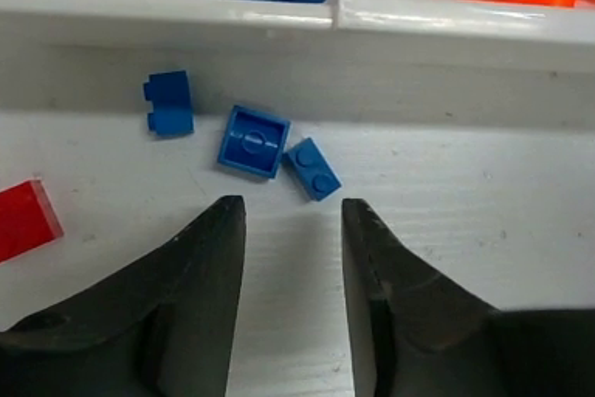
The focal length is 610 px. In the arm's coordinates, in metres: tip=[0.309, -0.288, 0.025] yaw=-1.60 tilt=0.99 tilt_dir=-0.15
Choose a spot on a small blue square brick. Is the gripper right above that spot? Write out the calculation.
Small blue square brick: at (253, 143)
Going straight down, the gripper lands at: (292, 210)
Error right in the picture ≈ -0.012 m
Error up in the picture ≈ 0.018 m
Picture right, in the arm's axes = (cos(yaw), sin(yaw)) = (cos(-1.60), sin(-1.60)) = (-0.029, -1.000)
Picture up, in the arm's axes = (-sin(yaw), cos(yaw)) = (1.000, -0.029)
Move = error right × picture right + error up × picture up = -0.012 × (-0.029, -1.000) + 0.018 × (1.000, -0.029) = (0.018, 0.011) m
Goal = tip + move = (0.309, -0.288) + (0.018, 0.011) = (0.327, -0.277) m
Distance to move = √(0.018² + 0.011²) = 0.021 m
Lined up (within 0.02 m)? 0.021 ≥ 0.02, so no
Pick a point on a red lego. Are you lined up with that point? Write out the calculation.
Red lego: at (16, 222)
Going straight down, the gripper lands at: (292, 210)
Error right in the picture ≈ -0.069 m
Error up in the picture ≈ -0.002 m
Picture right, in the arm's axes = (cos(yaw), sin(yaw)) = (cos(-1.60), sin(-1.60)) = (-0.029, -1.000)
Picture up, in the arm's axes = (-sin(yaw), cos(yaw)) = (1.000, -0.029)
Move = error right × picture right + error up × picture up = -0.069 × (-0.029, -1.000) + (-0.002) × (1.000, -0.029) = (0.000, 0.069) m
Goal = tip + move = (0.309, -0.288) + (0.000, 0.069) = (0.309, -0.219) m
Distance to move = √(0.000² + 0.069²) = 0.069 m
Lined up (within 0.02 m)? 0.069 ≥ 0.02, so no
